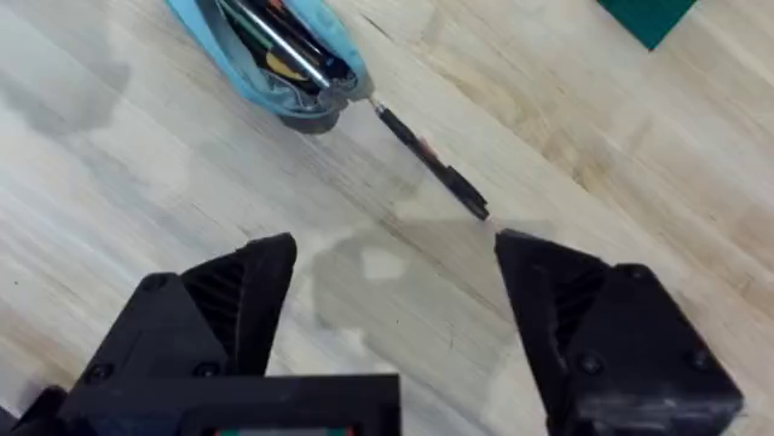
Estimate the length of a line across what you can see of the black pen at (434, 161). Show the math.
Actual span ~ 14.0 cm
Opposite edges: (373, 100), (487, 214)
Apparent span = sqrt((487 - 373)**2 + (214 - 100)**2) = 161 px
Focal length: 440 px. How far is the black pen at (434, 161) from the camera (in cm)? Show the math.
Distance = focal length * actual span / apparent span = 440 * 14.0 / 161 = 38.3 cm
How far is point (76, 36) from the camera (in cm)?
37.4
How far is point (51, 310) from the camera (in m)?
0.372
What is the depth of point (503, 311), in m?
0.388
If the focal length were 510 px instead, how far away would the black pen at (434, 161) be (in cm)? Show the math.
Distance = focal length * actual span / apparent span = 510 * 14.0 / 161 = 44.3 cm
